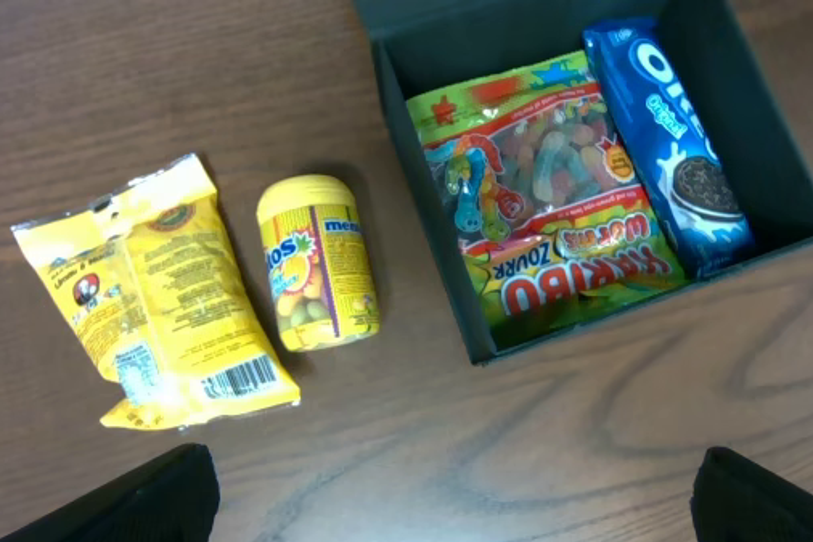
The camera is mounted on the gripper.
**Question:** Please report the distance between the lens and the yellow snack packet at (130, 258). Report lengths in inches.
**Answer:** 11.7 inches.

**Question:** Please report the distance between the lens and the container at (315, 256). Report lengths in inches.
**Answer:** 10.9 inches.

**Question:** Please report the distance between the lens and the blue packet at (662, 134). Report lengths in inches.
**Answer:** 12.4 inches.

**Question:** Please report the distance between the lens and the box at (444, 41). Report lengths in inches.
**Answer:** 11.4 inches.

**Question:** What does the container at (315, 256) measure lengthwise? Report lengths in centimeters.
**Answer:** 9.3 centimeters.

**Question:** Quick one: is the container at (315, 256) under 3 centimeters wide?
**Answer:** No.

